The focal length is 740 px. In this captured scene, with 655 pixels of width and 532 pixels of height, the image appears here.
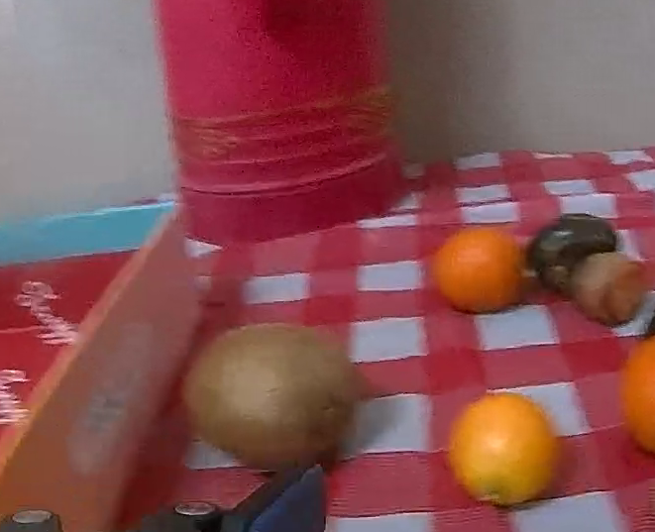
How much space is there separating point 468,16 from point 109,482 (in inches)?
17.11

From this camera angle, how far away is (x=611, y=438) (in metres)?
0.231

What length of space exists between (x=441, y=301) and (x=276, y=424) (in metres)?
0.139

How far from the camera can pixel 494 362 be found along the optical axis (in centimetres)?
28.9

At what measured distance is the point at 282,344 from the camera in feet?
0.804

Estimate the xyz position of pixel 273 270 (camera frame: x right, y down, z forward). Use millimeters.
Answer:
(-29, 3, 404)

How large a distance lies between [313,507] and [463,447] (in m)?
0.083

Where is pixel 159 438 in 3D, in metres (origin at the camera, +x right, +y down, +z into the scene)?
(-0.067, 0.065, 0.278)

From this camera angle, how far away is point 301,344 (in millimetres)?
246

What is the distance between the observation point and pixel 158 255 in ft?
1.009

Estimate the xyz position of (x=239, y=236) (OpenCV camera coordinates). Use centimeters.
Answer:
(-5.4, -1.8, 44.8)

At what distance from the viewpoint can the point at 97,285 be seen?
37.0cm

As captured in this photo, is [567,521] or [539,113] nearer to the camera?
[567,521]

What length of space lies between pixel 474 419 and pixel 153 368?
138 millimetres

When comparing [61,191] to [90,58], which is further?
[61,191]

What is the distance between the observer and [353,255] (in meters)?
0.407

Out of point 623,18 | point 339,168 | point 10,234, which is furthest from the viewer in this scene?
point 623,18

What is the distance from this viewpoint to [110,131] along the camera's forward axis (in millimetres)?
597

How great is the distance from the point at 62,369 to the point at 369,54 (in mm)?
292

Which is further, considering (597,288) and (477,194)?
(477,194)

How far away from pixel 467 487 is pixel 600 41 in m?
0.433

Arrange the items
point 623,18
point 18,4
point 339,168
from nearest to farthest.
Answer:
1. point 339,168
2. point 623,18
3. point 18,4

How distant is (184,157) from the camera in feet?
1.513
